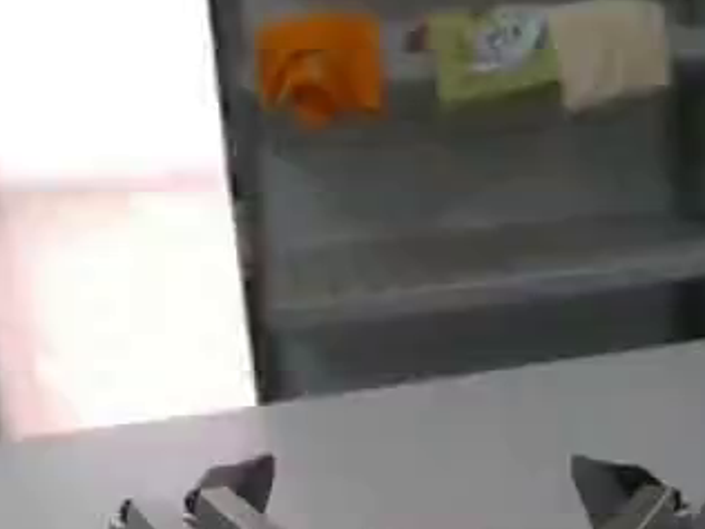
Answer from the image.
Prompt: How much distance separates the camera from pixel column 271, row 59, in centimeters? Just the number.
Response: 109.0

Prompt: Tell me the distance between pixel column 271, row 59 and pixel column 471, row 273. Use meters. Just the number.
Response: 0.477

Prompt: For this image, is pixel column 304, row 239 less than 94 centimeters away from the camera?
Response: no

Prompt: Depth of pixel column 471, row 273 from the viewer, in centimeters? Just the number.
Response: 124.8

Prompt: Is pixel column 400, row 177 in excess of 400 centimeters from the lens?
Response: no

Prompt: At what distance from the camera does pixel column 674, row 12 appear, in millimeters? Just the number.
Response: 1514

